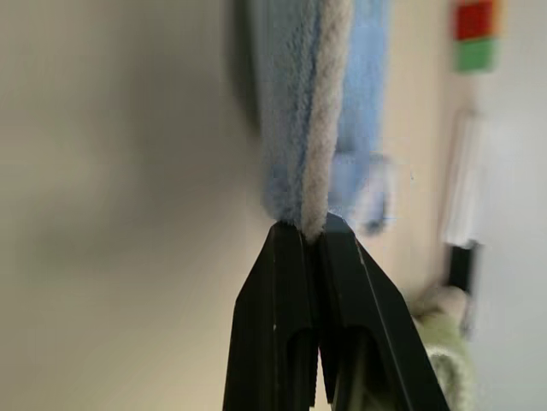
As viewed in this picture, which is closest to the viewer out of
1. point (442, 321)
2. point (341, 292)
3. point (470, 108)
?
point (341, 292)

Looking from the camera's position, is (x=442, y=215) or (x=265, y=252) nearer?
(x=265, y=252)

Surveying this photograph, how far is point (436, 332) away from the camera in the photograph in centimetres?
34.3

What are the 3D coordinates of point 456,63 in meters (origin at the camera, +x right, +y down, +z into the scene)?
(0.241, -0.183, 0.436)

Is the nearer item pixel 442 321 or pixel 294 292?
pixel 294 292

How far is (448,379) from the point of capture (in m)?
0.315

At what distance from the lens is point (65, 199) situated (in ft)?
0.355

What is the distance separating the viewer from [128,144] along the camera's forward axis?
12.1 centimetres

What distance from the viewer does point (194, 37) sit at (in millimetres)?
135

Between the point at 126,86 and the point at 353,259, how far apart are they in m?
0.099

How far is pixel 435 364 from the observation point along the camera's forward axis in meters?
0.322

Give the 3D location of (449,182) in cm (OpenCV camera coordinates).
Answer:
(25.7, -3.2, 48.6)

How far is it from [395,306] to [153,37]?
0.120m

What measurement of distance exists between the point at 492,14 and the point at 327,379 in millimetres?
489

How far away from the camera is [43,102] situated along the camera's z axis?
100 millimetres

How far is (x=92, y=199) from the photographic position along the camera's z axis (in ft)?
0.375

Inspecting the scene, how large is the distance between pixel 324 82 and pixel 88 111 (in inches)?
3.25

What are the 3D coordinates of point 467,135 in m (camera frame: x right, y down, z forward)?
(0.281, -0.098, 0.480)

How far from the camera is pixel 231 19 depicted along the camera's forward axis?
14.7cm

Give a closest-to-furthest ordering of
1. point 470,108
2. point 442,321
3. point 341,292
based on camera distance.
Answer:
point 341,292 → point 442,321 → point 470,108

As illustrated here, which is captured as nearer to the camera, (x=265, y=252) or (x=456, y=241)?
(x=265, y=252)

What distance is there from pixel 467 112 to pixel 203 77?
47.2 cm
